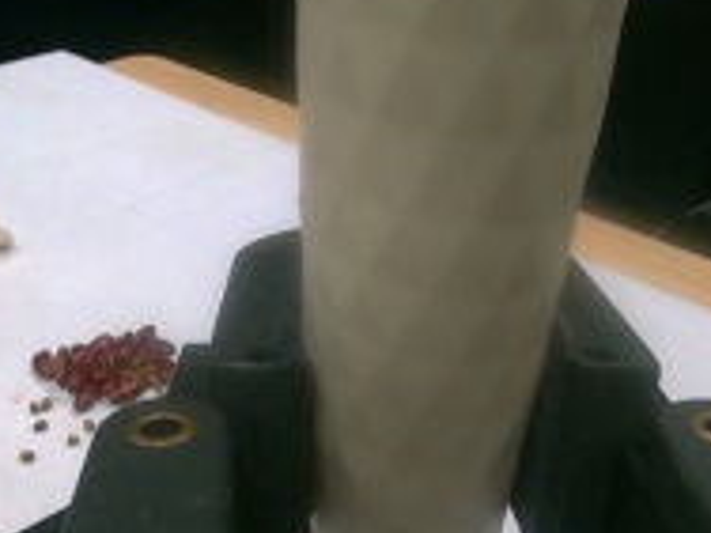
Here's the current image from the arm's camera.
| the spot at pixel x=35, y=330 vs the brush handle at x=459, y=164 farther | spot at pixel x=35, y=330 |
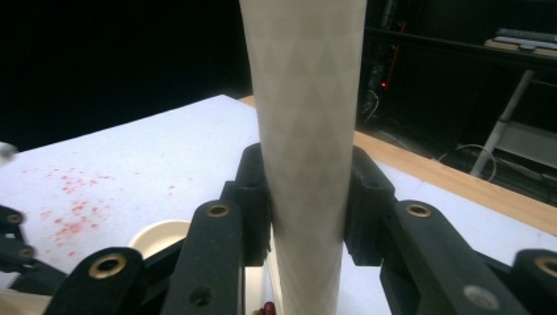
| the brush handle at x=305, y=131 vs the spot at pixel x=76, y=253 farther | spot at pixel x=76, y=253 |
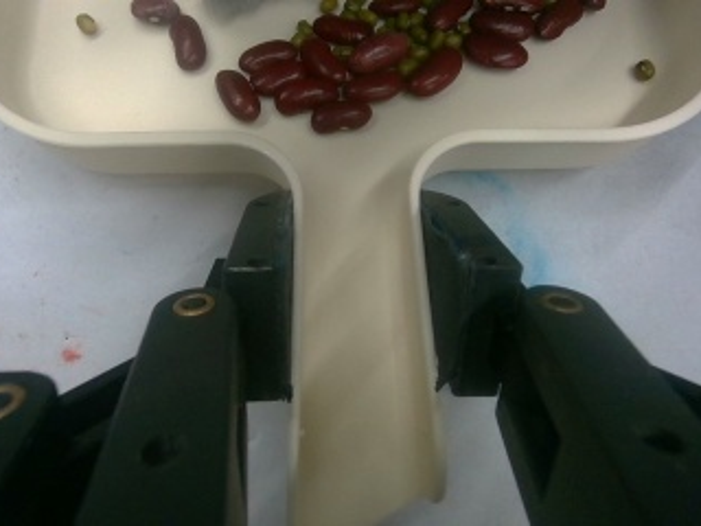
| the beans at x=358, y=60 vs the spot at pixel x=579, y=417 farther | beans at x=358, y=60 |
